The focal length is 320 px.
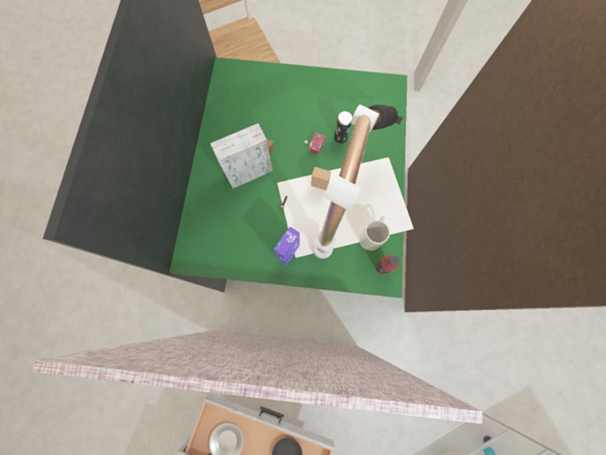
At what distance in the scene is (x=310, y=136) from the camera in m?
1.251

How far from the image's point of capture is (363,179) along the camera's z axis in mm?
1206

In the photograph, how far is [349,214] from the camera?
3.834ft

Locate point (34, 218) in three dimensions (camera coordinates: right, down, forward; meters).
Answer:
(-1.691, -0.060, 2.035)

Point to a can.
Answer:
[342,127]

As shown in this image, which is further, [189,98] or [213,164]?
[213,164]

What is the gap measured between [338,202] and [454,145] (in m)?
1.045

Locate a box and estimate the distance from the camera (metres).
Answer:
(288, 246), 0.942 metres

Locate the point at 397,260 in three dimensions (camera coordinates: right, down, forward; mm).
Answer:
(286, 100, 979)

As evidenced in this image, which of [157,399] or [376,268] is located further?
[157,399]

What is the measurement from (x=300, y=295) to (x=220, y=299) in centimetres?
47.6

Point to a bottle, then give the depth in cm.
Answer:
(387,265), 100.2 cm

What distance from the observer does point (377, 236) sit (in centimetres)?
114.4

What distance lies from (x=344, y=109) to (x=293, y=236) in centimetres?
62.6

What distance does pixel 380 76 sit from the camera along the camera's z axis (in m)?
1.326

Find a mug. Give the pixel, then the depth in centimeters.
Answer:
(375, 233), 114.7 centimeters

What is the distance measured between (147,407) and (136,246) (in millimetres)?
1337

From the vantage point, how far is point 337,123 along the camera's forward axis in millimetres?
1142

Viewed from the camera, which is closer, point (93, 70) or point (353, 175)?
point (353, 175)

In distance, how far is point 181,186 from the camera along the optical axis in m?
1.135

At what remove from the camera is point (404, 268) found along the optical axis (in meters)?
1.970
